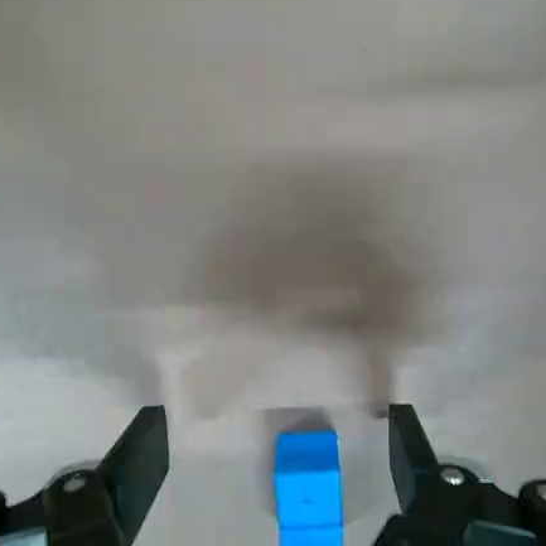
Question: What's the fingertip-to-target distance if the target is the blue cube at (309, 483)?
Answer: Distance is 2.2 centimeters.

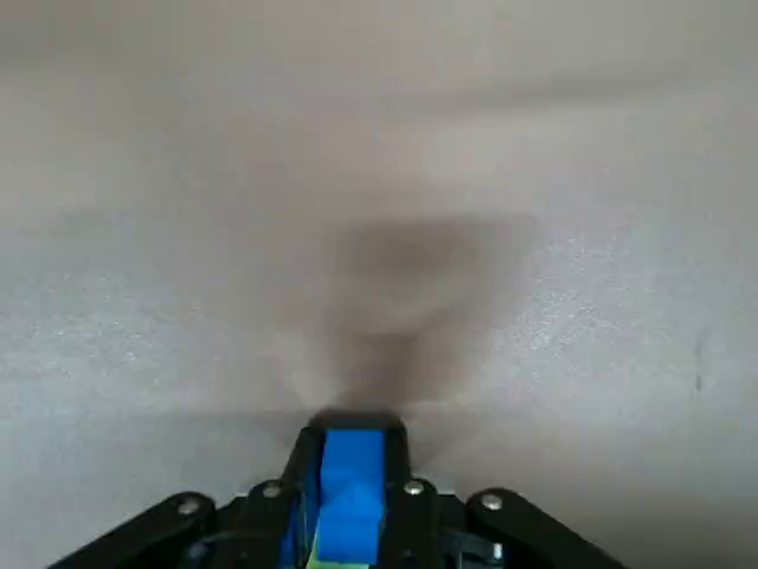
Question: What's the fingertip-to-target distance if the target is the blue cube at (352, 491)?
Answer: Distance is 3.4 centimeters.

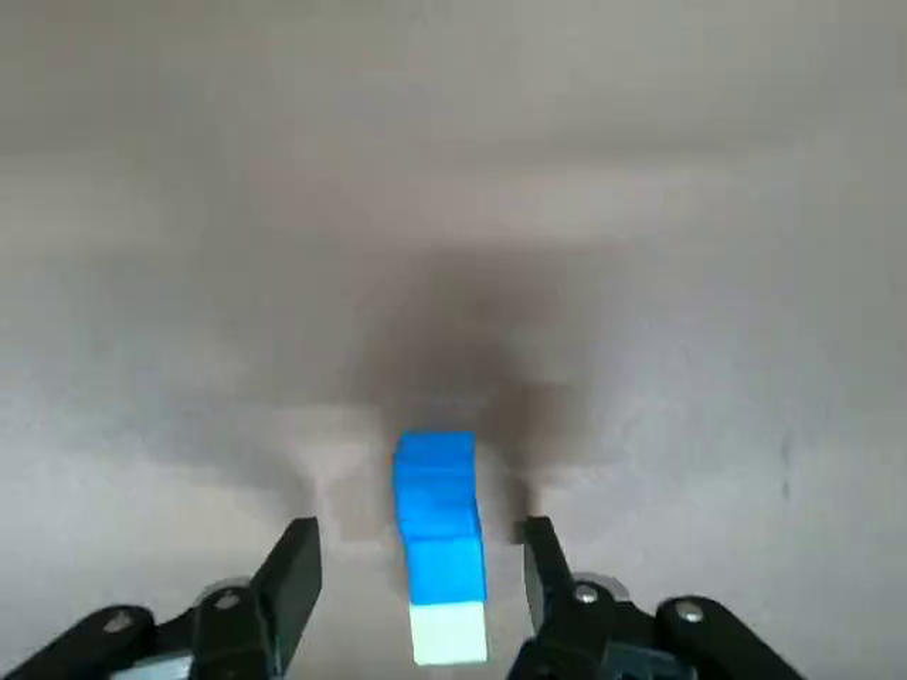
Question: What's the fingertip-to-target distance if the target is the blue cube at (438, 519)?
Answer: Distance is 3.2 centimeters.

